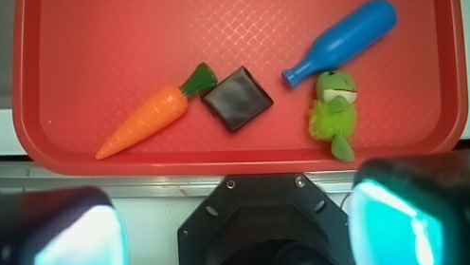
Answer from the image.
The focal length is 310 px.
- To head to the green plush toy, should the blue bottle move down or up in the image?
(A) up
(B) down
- B
- Is the blue bottle over 2 centimeters wide?
(A) Yes
(B) No
- A
- Should the green plush toy be slid right or left to be centred horizontally, assuming the camera doesn't move?
(A) right
(B) left
- B
